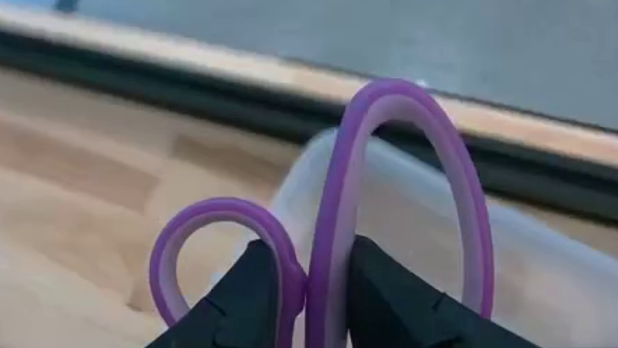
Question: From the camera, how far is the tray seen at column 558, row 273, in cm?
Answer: 18.9

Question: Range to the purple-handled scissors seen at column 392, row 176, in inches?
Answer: 8.1

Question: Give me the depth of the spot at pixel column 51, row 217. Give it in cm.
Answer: 23.1

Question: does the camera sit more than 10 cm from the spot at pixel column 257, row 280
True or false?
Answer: false

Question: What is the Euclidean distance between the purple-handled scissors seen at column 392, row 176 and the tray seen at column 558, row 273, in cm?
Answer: 7.7

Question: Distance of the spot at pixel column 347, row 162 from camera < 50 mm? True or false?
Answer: false

